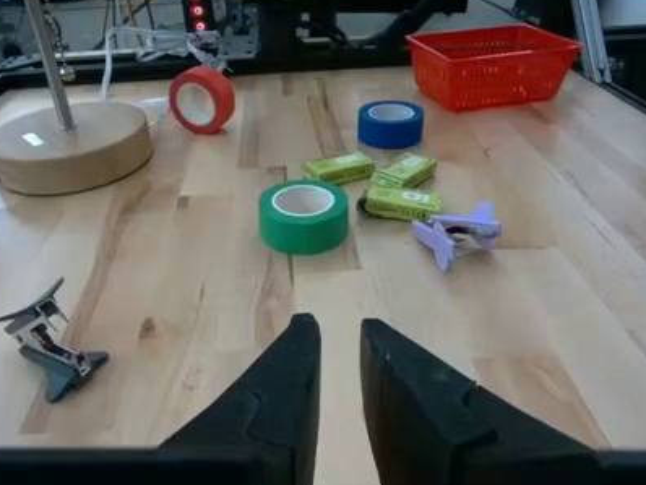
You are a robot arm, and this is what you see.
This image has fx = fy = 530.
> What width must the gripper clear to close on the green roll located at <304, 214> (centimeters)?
6.7 centimeters.
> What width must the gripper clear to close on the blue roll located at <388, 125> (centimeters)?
6.4 centimeters.
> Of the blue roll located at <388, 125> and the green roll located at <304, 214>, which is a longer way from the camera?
The blue roll.
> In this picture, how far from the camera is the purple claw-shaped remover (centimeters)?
39.0 centimeters.
